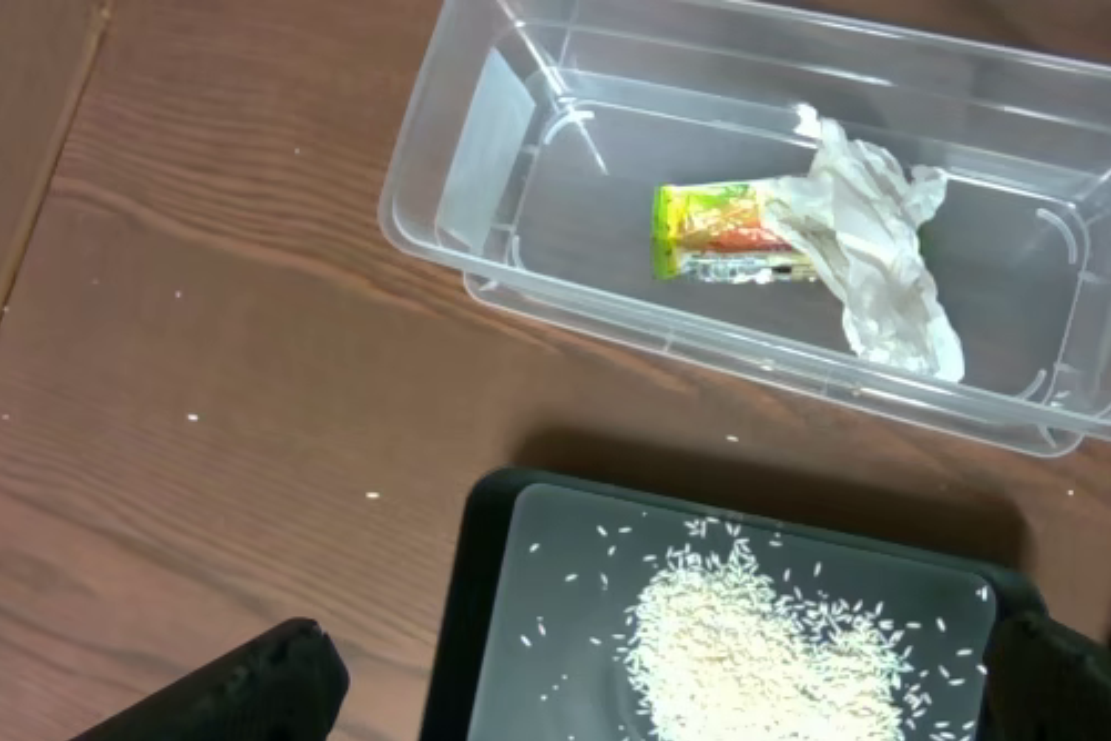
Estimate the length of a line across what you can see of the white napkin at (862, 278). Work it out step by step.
Physical size ≈ 10.1 cm
Opposite edges: (849, 140), (870, 361)
Size in pixels = √((870 − 849)² + (361 − 140)²) = 222 px
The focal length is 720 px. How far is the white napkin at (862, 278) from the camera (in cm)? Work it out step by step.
Distance from the camera = focal length × physical size ÷ size in pixels = 720 × 10.1 ÷ 222 = 32.8 cm
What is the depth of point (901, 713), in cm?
34.6
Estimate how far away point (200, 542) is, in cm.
42.9
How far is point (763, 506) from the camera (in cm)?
37.0
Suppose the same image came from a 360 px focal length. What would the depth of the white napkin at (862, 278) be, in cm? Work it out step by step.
Distance from the camera = focal length × physical size ÷ size in pixels = 360 × 10.1 ÷ 222 = 16.4 cm
